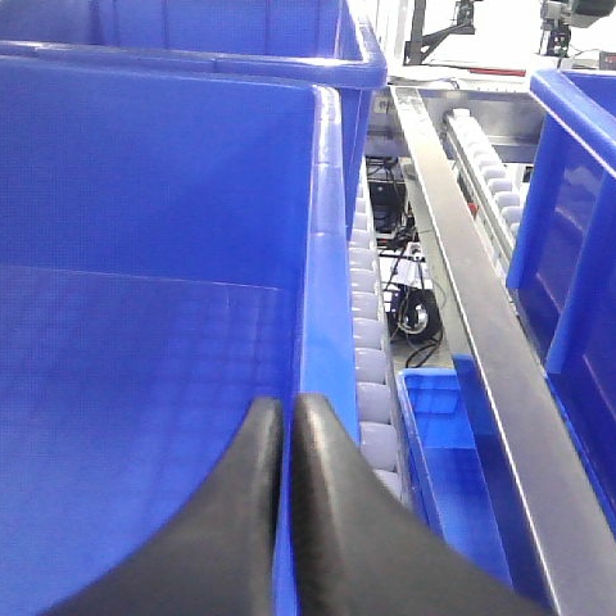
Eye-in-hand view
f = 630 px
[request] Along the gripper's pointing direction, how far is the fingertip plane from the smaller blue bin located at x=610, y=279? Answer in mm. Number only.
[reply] 218
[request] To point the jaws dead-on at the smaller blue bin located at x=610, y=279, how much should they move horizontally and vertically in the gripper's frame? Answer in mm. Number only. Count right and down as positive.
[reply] 177, 54
